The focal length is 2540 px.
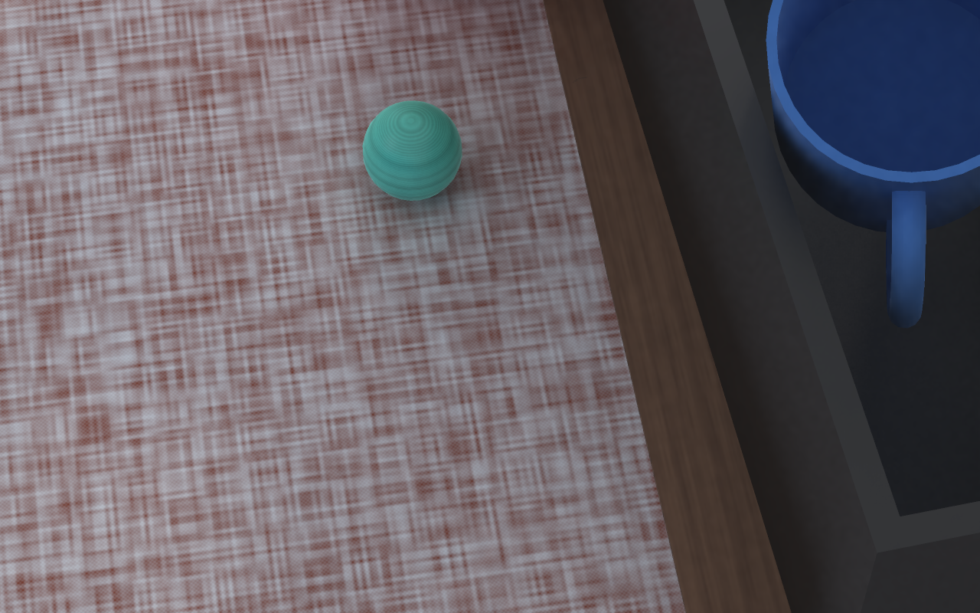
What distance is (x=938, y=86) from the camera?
83.6 centimetres

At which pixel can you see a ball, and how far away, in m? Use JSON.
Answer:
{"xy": [412, 150], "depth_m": 0.865}

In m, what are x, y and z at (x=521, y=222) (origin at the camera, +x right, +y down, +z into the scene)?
(0.011, -0.029, 0.887)

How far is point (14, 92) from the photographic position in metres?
0.918

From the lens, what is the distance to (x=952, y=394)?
844mm

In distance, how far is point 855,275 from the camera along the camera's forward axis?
2.851 feet

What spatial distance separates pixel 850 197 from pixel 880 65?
0.076 metres

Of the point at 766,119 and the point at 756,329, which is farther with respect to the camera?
the point at 766,119

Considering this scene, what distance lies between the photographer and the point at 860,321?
33.82 inches

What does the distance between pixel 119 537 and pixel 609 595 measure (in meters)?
0.159

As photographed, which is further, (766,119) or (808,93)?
(766,119)

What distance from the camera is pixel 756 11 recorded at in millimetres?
931

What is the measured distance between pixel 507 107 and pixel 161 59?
128 millimetres

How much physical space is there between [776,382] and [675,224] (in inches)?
4.94

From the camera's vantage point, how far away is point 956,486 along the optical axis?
2.706 ft

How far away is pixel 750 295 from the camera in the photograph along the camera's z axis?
2.556ft

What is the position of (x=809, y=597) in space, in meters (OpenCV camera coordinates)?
(0.097, 0.088, 0.774)

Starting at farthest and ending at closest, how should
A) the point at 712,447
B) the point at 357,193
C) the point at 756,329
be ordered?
the point at 357,193, the point at 712,447, the point at 756,329
